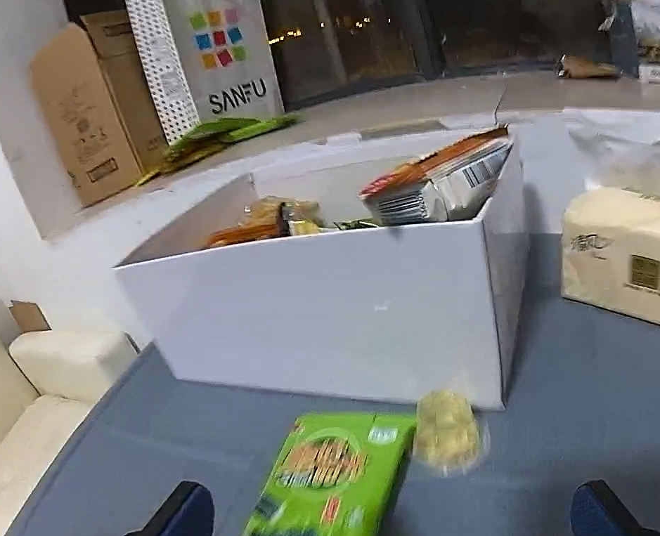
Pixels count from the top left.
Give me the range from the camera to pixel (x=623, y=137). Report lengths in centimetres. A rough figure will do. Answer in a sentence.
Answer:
It's 22 cm away.
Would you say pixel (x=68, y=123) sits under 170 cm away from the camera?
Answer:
yes
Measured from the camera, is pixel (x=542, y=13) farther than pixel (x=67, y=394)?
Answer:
no
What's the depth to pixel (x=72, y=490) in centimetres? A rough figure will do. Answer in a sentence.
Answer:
It's 28 cm away.
